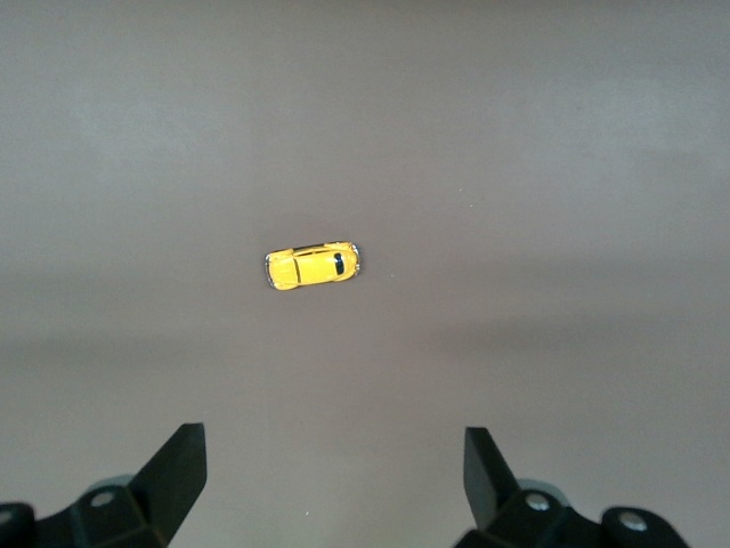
true length of the yellow beetle car	4.3 in.
the yellow beetle car width (real)	1.7 in.
